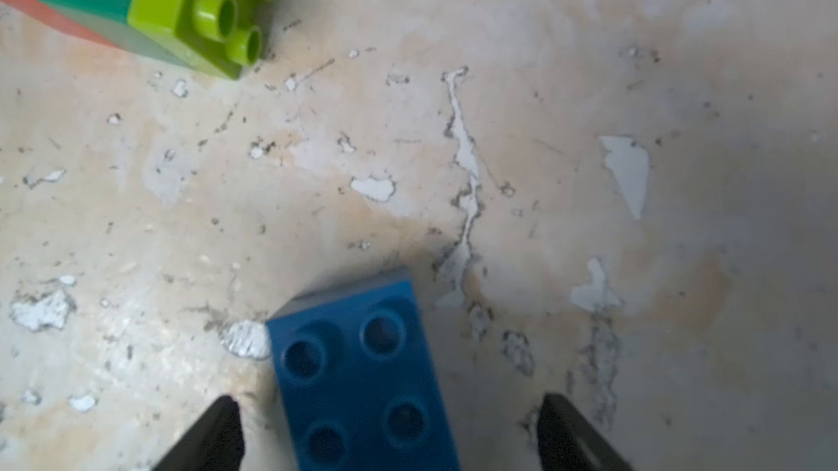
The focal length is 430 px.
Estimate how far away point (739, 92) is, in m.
0.11
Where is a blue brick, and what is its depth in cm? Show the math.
Position in the image: (351, 353)
Opposite edges: (296, 455), (446, 417)
Apparent size = sqrt((446 - 296)**2 + (455 - 417)**2) = 155 px
Real size ~ 3.0 cm
Depth = focal length * real size / apparent size = 430 * 3.0 / 155 = 8.3 cm
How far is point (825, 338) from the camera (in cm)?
10.2
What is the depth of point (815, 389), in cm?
10.1
